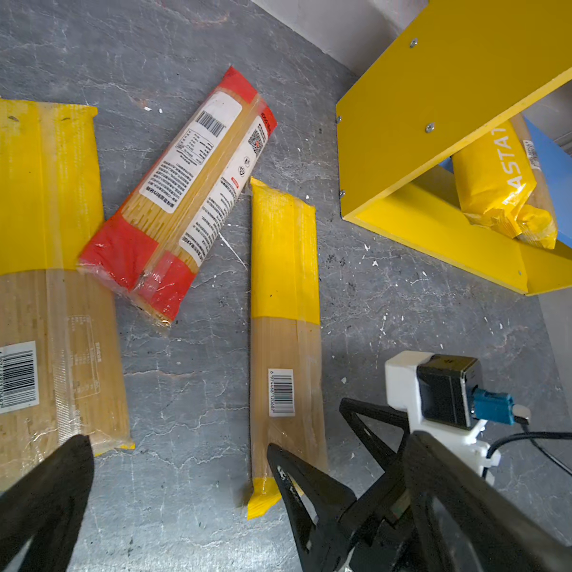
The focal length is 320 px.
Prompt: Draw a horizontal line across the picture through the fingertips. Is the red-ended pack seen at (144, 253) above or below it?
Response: above

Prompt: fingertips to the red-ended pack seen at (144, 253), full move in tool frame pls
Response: left by 0.087m, down by 0.021m, forward by 0.188m

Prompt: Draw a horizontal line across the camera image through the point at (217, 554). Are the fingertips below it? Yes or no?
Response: no

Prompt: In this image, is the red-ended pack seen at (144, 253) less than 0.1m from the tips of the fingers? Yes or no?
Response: no

